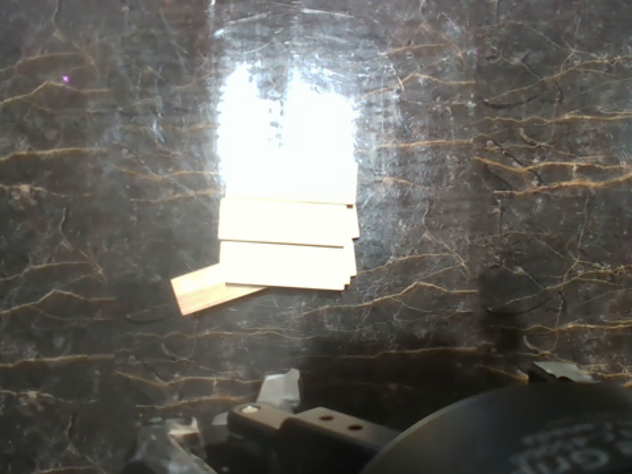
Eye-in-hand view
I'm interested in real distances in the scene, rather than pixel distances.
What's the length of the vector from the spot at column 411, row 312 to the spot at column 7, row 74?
332 mm
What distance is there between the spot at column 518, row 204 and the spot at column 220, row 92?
225 mm
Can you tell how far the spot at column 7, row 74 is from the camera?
421 mm
